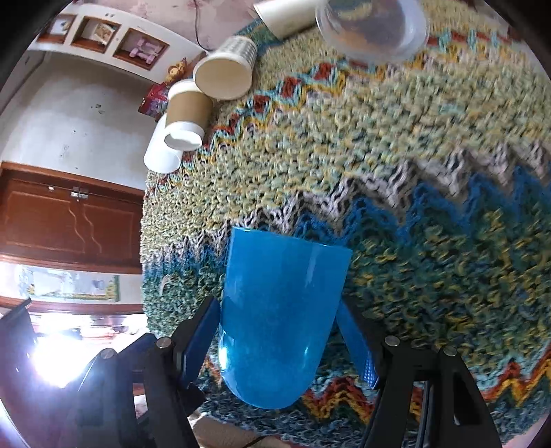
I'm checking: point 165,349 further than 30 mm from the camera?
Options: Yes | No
Yes

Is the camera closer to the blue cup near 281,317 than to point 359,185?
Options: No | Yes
Yes

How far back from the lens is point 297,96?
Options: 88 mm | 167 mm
167 mm

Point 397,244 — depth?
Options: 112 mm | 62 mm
112 mm

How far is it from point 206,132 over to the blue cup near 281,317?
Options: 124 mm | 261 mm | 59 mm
261 mm

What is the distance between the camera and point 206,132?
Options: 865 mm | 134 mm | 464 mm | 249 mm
249 mm

